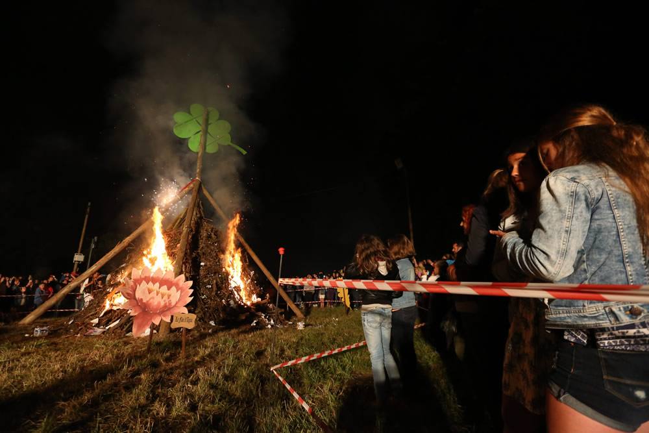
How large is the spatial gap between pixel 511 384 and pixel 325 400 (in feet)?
8.03

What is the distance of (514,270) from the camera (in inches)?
54.7

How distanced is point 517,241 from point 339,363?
4.00m

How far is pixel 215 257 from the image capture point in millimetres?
8328

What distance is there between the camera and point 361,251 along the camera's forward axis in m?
3.56

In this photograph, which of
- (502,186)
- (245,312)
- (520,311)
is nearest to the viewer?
(520,311)

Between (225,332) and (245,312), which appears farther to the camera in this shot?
(245,312)

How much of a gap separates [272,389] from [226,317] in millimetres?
4888

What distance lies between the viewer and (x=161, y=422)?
8.98 ft

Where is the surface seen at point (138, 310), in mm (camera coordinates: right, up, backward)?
(-2842, -1439, -4250)

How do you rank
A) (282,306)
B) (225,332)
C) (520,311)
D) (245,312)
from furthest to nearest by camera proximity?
(282,306) → (245,312) → (225,332) → (520,311)

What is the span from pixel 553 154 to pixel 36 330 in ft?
32.3

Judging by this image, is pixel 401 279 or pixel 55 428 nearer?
pixel 55 428

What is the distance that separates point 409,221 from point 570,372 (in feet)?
45.3

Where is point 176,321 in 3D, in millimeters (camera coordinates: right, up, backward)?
(-2419, -1704, -4535)

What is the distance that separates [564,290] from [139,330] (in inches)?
198

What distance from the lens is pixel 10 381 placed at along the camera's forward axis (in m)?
3.53

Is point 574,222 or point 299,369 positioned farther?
point 299,369

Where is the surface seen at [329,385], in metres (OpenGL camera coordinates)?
(0.06, -2.24, -3.68)

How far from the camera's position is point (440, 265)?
5.94 metres

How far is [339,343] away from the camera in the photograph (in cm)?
605

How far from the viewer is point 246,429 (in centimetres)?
267

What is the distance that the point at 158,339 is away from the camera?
234 inches
